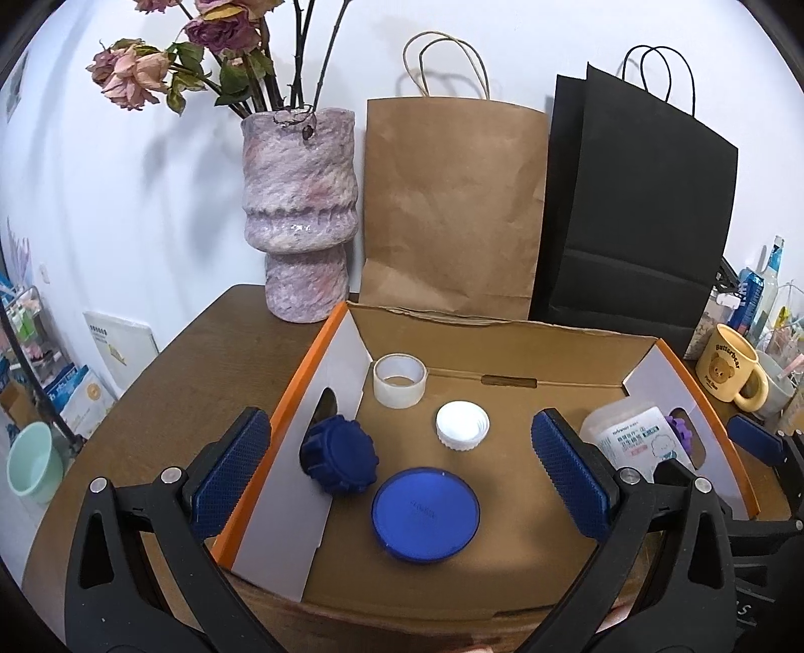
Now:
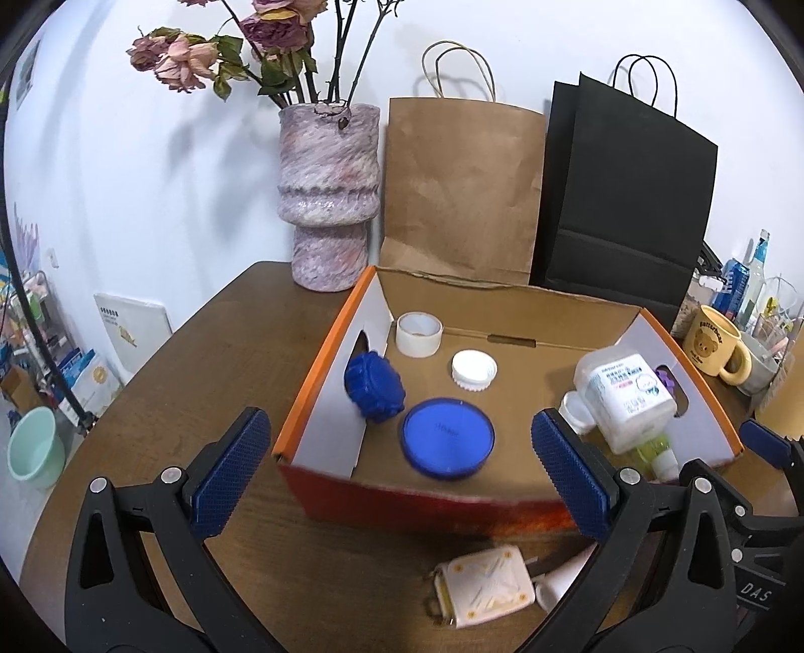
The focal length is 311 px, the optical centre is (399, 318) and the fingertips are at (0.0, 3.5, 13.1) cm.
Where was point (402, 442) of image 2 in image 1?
[372, 522]
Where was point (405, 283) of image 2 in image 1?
[384, 320]
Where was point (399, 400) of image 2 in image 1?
[369, 473]
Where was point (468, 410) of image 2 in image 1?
[450, 480]
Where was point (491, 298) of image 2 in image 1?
[485, 335]
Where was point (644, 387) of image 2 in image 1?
[661, 452]
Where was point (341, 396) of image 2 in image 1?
[298, 472]
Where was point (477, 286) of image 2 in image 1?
[468, 323]
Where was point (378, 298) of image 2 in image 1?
[352, 337]
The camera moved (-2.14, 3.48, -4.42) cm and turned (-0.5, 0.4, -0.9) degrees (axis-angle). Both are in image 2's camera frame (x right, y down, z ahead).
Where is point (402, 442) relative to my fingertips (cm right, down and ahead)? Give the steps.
Match in image 1: (372, 522)
Lens distortion: too large to triangulate
Estimated depth: about 20.1 cm
Right of the camera: about 0.2 cm
Down from the camera: about 8.5 cm
Offset = (right, down, depth) - fingertips = (0.2, 8.5, 20.1) - (0.0, 3.5, 13.1) = (0.2, 5.0, 7.0) cm
If I closed now, would that point be between the fingertips? no
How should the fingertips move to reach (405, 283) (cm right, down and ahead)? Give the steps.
Match in image 1: (384, 320)
Lens distortion: small
Corrected for the turn = (384, 320) rotated by (0.5, -0.4, 0.9) degrees = (382, 317)
Shift in y = 317 - 283 = 34 px
Pixels from centre = 317 - 318 = -1 px
Depth = (focal length * move down - pixels from centre * move ahead) / shift = (311 * 3.48 - (-1) * (-4.42)) / 34 = (1082.28 - 4.42) / 34 = 1077.86 / 34 = 31.7 cm
Right of the camera = (x - centre x) * depth / focal length = (405 - 399) * 31.7 / 311 = 0.6 cm
Down from the camera = (y - centre y) * depth / focal length = (283 - 318) * 31.7 / 311 = -3.6 cm
Offset = (right, down, depth) - fingertips = (0.6, -3.6, 31.7) - (0.0, 3.5, 13.1) = (0.6, -7.1, 18.6) cm
If I closed now, would that point be between the fingertips? no
